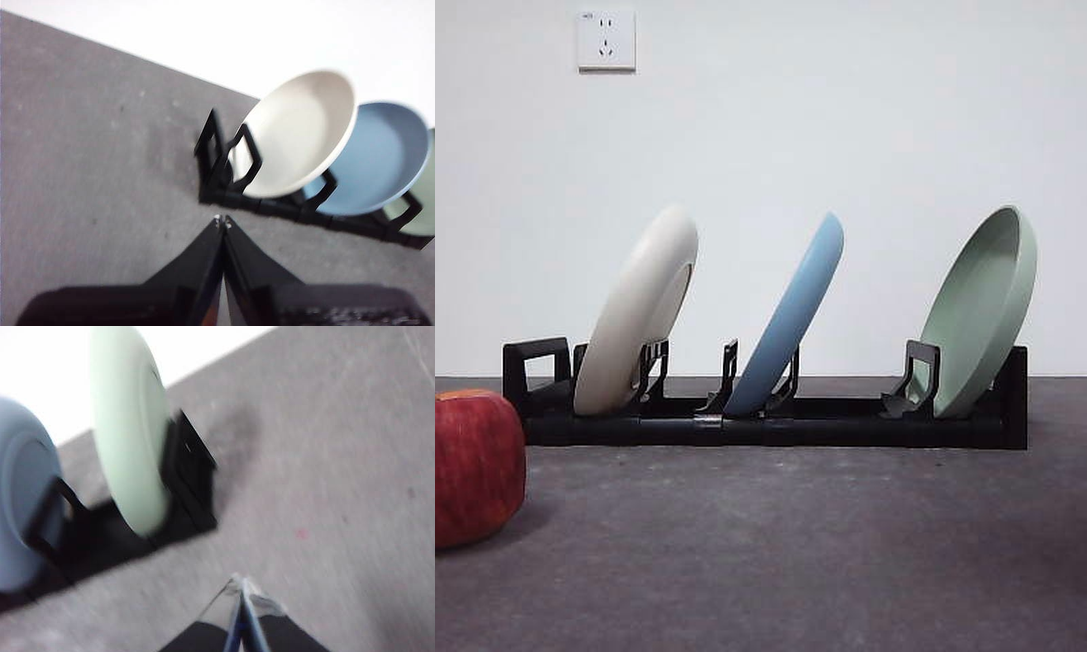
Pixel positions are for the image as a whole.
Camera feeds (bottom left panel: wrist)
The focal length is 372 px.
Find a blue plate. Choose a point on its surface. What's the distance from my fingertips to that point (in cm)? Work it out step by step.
Where the fingertips would meet: pixel (241, 588), depth ≈ 13.4 cm
Blue plate: pixel (8, 493), depth ≈ 35.0 cm
Ahead = object depth − fingertip depth = 35.0 − 13.4 = 21.6 cm
Right of the fingertips ≈ -21.8 cm
Down from the fingertips ≈ -4.8 cm
Straight-line distance = √(ahead² + right² + down²) = √(21.6² + (-21.8)² + (-4.8)²) = 31.1 cm
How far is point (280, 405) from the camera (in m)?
0.489
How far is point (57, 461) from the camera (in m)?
0.465
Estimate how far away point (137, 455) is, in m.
0.290
